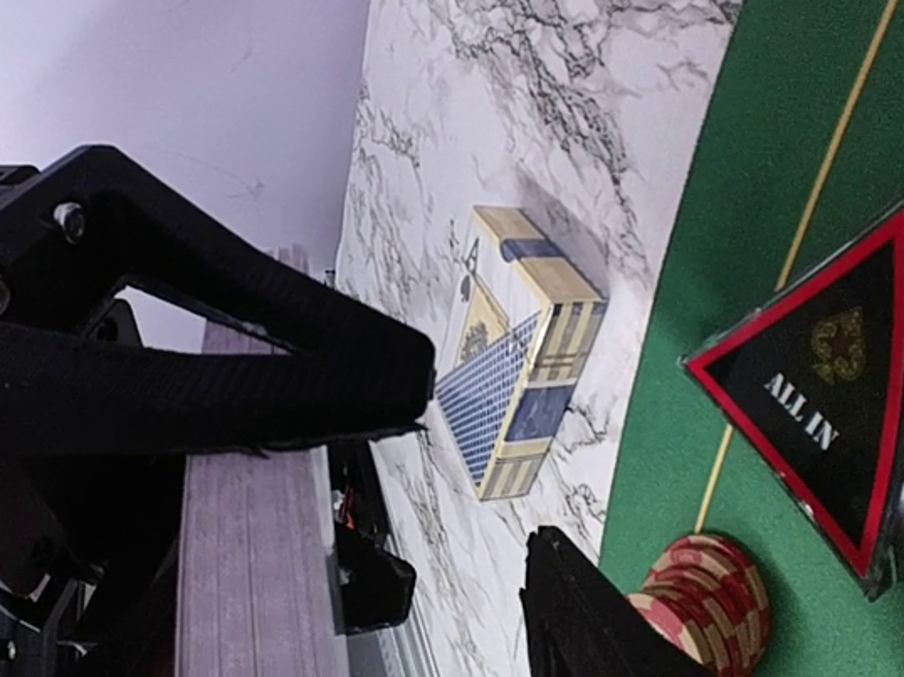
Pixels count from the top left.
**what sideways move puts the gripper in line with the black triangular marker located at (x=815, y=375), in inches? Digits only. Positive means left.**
-3.0

